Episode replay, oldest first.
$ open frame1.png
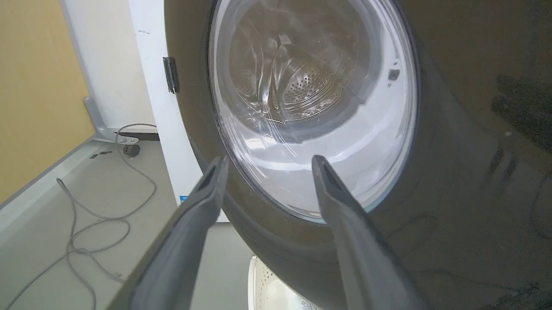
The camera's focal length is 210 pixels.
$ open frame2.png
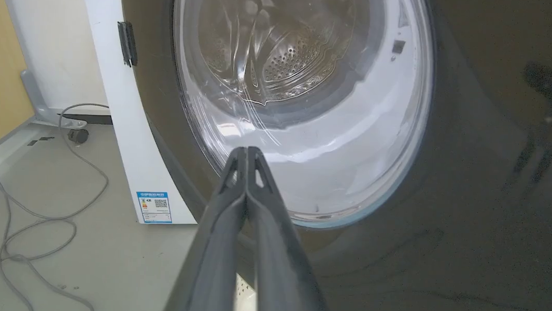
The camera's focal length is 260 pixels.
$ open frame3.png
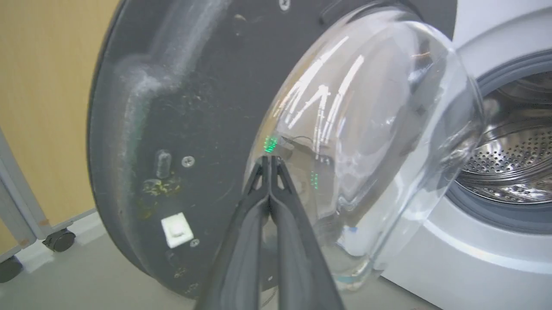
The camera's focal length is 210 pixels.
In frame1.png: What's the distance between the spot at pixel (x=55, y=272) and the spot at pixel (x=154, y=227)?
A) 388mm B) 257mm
B
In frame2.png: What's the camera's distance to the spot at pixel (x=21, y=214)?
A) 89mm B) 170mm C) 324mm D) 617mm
D
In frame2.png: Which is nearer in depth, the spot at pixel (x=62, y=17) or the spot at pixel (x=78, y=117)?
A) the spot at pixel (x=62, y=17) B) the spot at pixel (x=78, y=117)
A
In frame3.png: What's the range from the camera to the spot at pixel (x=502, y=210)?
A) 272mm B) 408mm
B
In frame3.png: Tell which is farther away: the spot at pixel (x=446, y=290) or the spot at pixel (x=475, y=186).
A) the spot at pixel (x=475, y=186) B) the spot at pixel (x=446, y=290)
B
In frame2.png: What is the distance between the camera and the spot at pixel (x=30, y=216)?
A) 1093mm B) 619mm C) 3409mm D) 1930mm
B
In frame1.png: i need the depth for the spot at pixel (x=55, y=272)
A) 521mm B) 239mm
A
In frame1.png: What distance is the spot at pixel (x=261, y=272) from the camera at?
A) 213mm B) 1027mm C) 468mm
C
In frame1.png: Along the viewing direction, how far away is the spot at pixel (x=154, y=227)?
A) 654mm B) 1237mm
A
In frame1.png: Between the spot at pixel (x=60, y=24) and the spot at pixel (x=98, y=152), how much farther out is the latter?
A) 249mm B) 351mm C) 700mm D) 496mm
A
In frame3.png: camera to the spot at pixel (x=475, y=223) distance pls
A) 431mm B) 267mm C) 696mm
A
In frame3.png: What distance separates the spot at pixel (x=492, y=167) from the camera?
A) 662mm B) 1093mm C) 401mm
C
